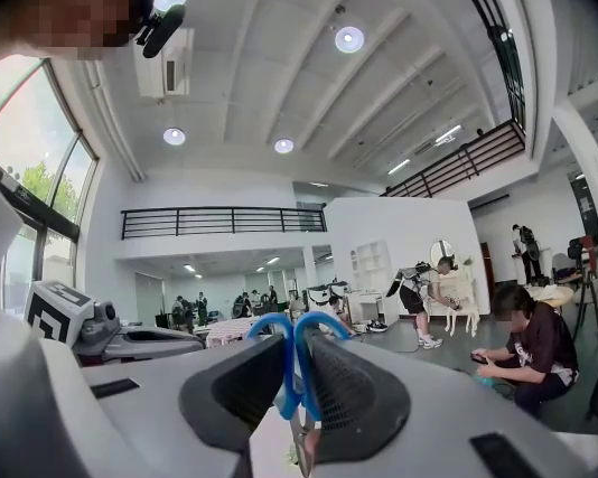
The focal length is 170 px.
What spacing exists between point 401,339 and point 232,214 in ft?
16.10

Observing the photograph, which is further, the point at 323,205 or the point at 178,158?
the point at 323,205

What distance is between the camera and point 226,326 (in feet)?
7.65

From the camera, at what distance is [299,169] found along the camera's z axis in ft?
20.29

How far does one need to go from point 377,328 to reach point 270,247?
3327mm

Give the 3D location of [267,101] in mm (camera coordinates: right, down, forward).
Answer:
(-899, -3950, 4123)

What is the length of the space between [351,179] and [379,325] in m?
6.13

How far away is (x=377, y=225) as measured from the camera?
12.706ft

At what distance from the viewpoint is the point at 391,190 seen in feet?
16.71

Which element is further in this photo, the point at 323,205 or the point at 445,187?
the point at 323,205

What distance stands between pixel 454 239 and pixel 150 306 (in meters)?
8.77

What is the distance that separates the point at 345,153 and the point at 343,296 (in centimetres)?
571.7

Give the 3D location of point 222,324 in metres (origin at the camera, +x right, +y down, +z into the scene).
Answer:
(-1.332, 1.453, 2.562)

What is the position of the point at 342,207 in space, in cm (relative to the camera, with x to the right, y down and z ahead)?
(128.2, -94.4, 495.4)

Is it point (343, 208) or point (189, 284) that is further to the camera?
point (189, 284)

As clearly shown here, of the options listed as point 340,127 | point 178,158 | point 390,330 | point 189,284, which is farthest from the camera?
point 189,284

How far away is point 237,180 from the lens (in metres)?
5.08

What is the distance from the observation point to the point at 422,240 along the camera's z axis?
2955mm

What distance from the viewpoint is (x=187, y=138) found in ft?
14.52

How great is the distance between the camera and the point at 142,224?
11.669ft

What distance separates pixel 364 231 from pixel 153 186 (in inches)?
237.05

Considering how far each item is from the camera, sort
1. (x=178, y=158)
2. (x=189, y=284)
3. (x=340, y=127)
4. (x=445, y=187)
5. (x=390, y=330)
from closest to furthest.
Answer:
1. (x=390, y=330)
2. (x=445, y=187)
3. (x=178, y=158)
4. (x=340, y=127)
5. (x=189, y=284)

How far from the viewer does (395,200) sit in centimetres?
344.9
